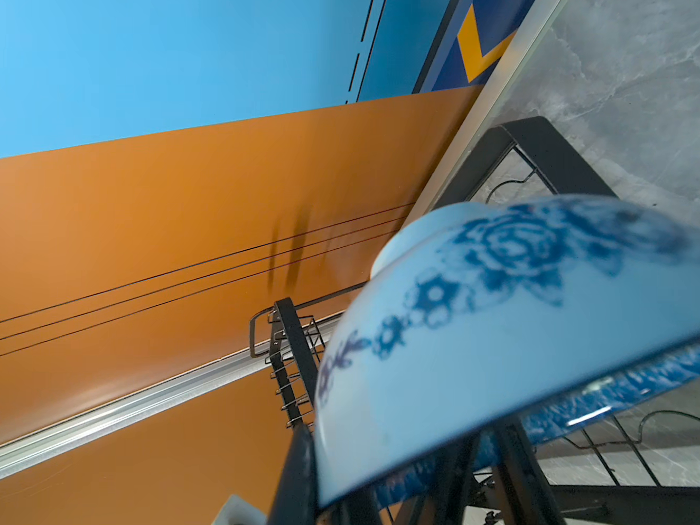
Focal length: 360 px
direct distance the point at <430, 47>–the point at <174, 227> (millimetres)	301
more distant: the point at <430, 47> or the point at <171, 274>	point at <171, 274>
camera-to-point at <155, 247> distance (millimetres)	370
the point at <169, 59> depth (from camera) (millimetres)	222
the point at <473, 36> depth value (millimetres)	333
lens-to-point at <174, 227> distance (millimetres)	360
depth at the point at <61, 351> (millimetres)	452
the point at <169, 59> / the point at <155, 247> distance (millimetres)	206
